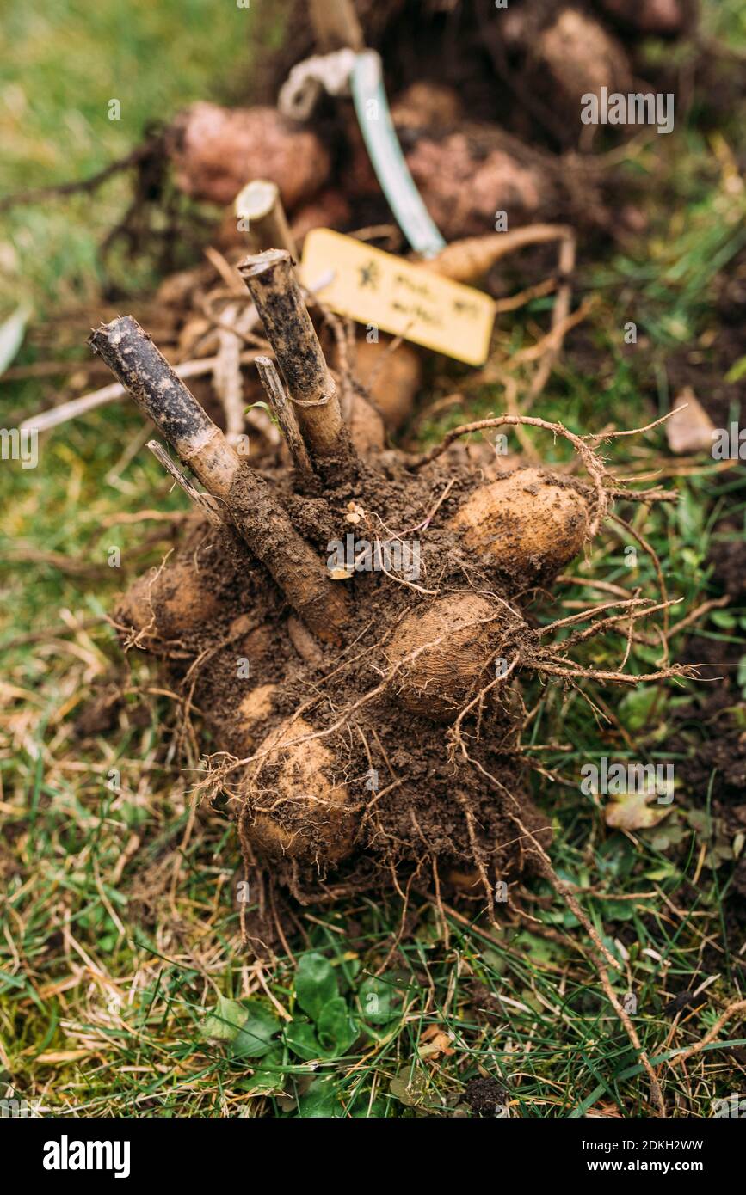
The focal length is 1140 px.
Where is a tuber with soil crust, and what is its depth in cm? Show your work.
Location: (368, 648)
Opposite edges: (244, 266), (488, 906)
Size in pixels = sqrt((488 - 244)**2 + (906 - 266)**2) = 685 px
Physical size ~ 28.2 cm
Distance from the camera = focal length * physical size / size in pixels = 1140 * 28.2 / 685 = 46.9 cm
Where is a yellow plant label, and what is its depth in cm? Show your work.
Location: (398, 296)
Opposite edges: (305, 252), (489, 339)
Size in pixels = sqrt((489 - 305)**2 + (339 - 252)**2) = 204 px
Physical size ~ 10.6 cm
Distance from the camera = focal length * physical size / size in pixels = 1140 * 10.6 / 204 = 59.2 cm
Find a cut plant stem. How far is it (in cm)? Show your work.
Location: (223, 475)
Opposite edges: (107, 325), (340, 638)
Size in pixels = sqrt((340 - 107)**2 + (638 - 325)**2) = 390 px
Physical size ~ 15.6 cm
Distance from the camera = focal length * physical size / size in pixels = 1140 * 15.6 / 390 = 45.6 cm
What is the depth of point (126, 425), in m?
0.676
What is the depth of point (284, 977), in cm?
48.9
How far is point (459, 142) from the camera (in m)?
0.650
